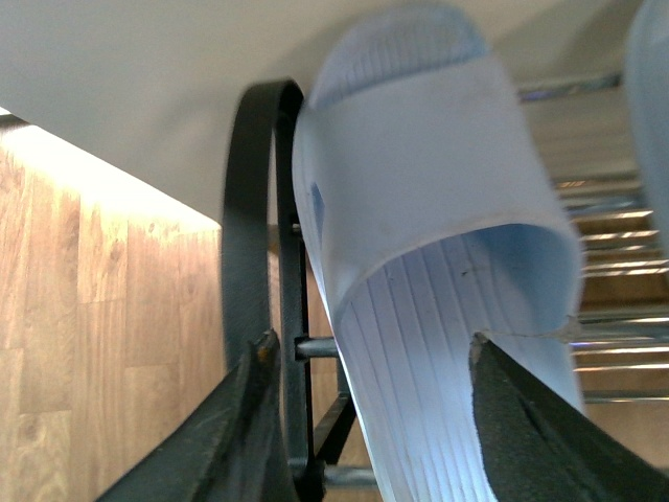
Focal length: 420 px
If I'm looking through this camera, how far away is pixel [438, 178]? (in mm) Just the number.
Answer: 136
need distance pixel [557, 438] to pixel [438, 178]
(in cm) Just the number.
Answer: 8.8
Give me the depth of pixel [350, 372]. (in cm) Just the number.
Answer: 15.6
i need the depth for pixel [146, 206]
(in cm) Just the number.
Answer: 72.1
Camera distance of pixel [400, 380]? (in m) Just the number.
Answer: 0.156
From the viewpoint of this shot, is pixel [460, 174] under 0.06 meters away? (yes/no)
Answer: No
